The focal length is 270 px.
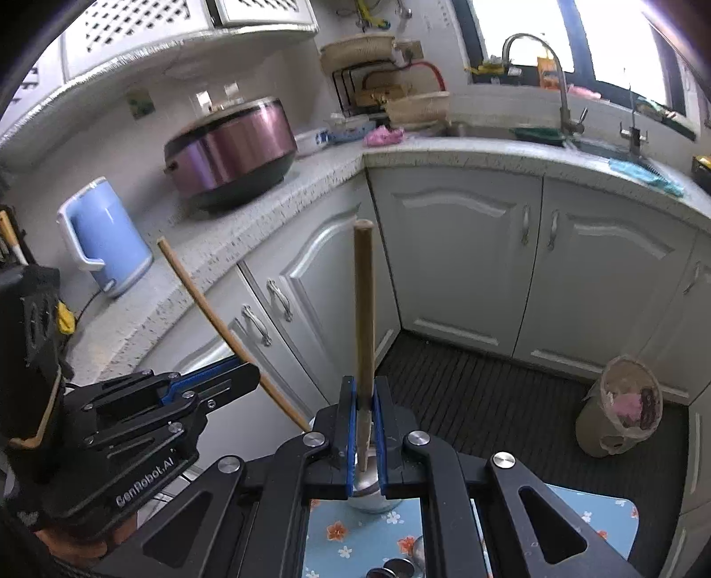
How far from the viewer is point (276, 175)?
525 mm

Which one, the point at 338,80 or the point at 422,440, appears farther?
the point at 338,80

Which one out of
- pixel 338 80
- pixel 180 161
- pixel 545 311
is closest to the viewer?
pixel 180 161

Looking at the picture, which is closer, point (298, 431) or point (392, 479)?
point (392, 479)

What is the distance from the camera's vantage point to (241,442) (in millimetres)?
522

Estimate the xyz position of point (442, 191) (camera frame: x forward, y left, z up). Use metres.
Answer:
(0.607, -0.208, 0.306)

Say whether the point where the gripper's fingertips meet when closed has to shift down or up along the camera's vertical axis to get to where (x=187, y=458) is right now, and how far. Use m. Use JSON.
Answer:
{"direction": "down", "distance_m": 0.017}

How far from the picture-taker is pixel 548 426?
28.23 inches

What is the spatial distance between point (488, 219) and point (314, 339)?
526 millimetres

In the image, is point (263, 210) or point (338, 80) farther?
point (338, 80)

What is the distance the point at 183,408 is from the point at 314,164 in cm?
70.5

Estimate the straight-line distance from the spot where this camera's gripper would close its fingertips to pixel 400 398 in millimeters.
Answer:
884

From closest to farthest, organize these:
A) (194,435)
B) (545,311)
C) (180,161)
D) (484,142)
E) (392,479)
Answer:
(392,479)
(194,435)
(180,161)
(484,142)
(545,311)

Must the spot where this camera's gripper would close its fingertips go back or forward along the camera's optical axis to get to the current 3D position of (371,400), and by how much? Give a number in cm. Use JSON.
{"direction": "back", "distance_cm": 2.2}

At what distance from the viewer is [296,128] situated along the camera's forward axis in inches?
31.21

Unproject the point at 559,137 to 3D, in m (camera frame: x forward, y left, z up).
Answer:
(0.534, -0.621, 0.549)

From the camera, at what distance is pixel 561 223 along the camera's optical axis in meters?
0.48

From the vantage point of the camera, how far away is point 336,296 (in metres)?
0.71

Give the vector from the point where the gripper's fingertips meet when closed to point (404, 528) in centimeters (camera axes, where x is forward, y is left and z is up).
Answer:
(14.8, -6.0, -24.4)

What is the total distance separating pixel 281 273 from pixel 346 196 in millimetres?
266

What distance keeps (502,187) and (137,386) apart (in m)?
0.69

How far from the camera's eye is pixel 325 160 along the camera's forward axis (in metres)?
0.66

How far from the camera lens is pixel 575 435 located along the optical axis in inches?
25.54

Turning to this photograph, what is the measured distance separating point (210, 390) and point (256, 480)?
0.09 m

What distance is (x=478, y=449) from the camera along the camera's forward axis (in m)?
0.75

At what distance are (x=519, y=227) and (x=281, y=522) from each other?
69.9cm

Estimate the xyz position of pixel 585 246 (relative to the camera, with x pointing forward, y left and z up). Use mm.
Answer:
(468, -540, 164)
